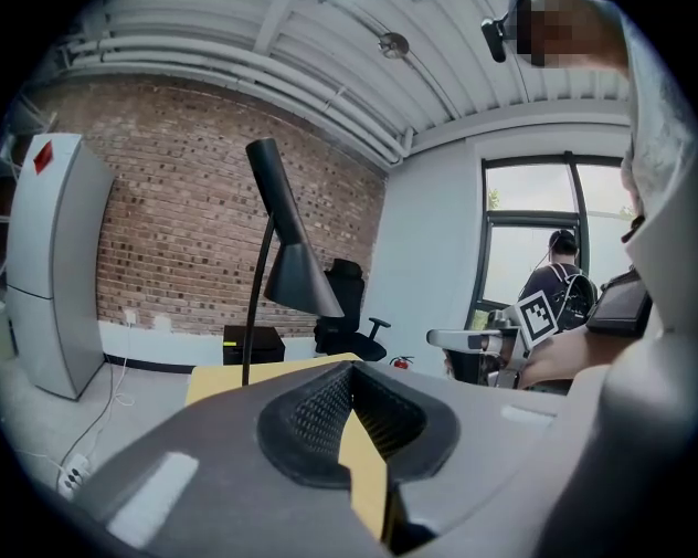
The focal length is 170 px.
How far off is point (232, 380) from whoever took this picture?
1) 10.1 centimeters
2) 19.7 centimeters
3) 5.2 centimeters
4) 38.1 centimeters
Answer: 4
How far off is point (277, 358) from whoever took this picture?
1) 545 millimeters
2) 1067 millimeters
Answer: 2
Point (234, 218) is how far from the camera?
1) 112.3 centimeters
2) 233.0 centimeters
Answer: 1
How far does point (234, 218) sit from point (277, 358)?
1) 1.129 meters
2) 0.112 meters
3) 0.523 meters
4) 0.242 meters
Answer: 1
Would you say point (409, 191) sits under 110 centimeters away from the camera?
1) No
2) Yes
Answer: 1
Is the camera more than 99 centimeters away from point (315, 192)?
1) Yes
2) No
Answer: 1
